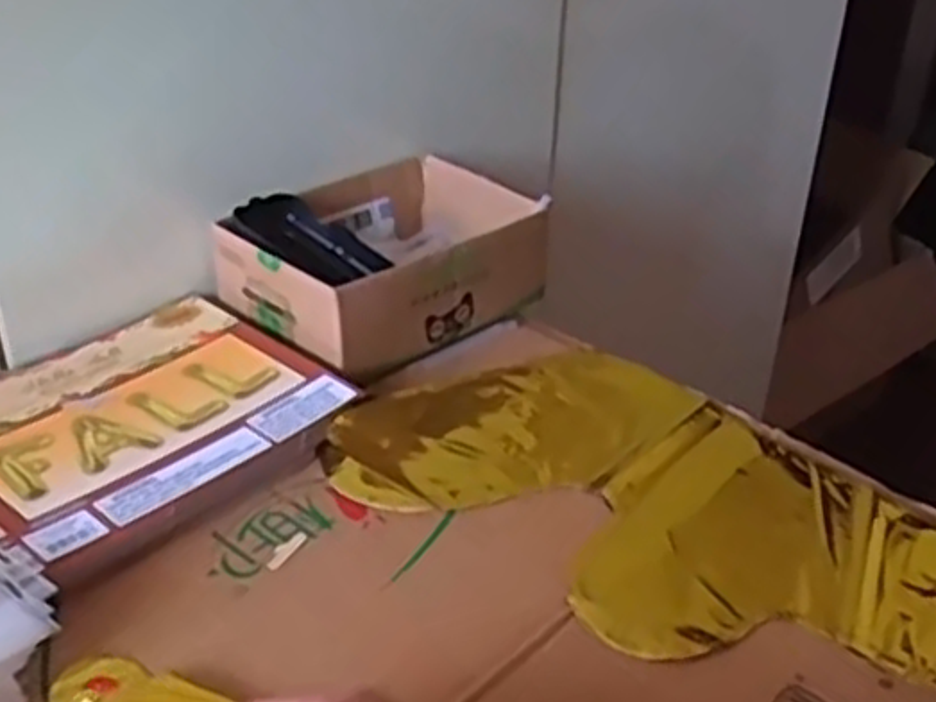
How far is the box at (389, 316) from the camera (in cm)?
74.3
